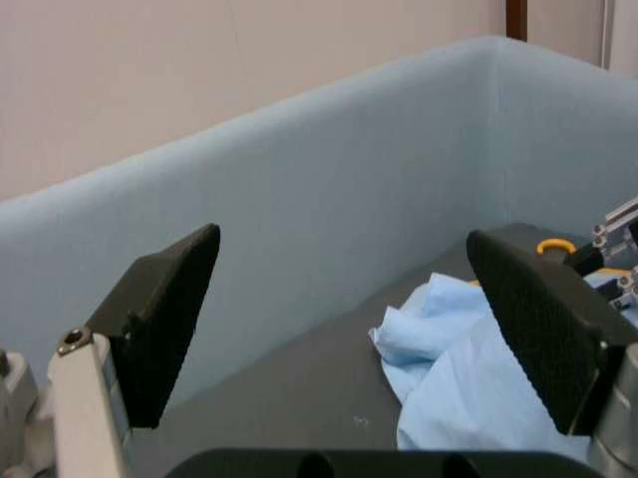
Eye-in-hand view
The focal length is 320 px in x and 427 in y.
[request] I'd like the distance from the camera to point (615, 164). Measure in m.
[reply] 0.619 m
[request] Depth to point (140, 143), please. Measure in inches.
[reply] 24.6 in
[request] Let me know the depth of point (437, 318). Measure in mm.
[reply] 502 mm
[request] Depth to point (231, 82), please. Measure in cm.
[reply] 64.4 cm
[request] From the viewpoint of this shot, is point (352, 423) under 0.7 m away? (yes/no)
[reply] yes
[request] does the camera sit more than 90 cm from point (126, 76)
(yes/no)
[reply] no
